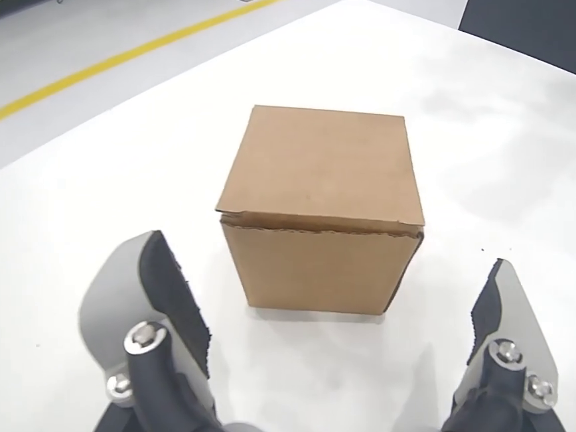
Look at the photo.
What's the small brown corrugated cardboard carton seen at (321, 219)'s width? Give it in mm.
80 mm.
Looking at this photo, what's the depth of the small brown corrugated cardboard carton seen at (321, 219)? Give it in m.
0.124 m.
